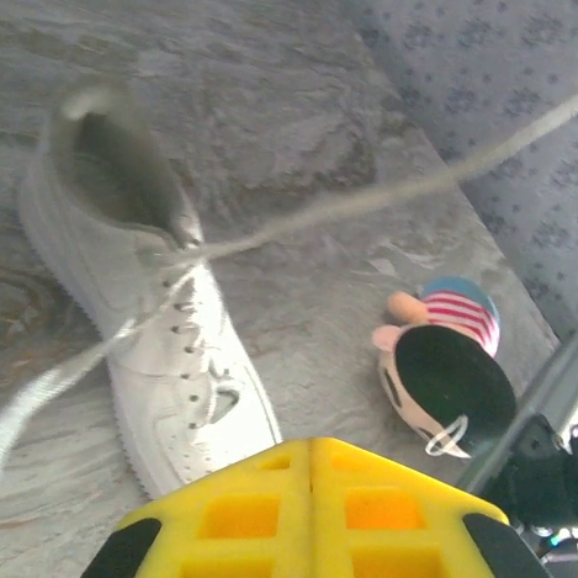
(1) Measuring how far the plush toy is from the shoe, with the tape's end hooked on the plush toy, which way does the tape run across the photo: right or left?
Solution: Left.
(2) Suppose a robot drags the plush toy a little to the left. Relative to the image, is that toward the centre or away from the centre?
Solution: Toward the centre.
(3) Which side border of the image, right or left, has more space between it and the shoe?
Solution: Right.
